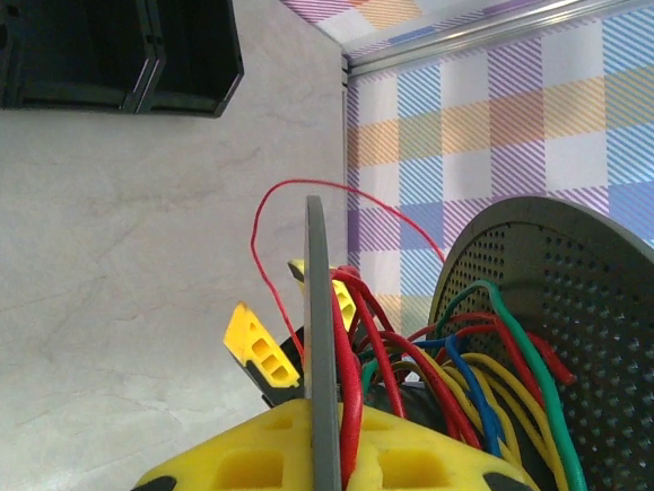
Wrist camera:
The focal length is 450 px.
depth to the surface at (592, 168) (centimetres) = 70.6
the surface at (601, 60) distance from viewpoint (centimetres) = 70.7
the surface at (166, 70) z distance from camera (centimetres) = 50.9
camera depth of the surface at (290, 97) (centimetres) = 71.5
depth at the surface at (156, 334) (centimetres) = 48.5
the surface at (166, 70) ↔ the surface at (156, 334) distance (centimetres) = 30.0
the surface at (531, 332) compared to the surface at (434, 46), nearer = surface at (531, 332)
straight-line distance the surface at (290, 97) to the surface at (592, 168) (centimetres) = 49.3
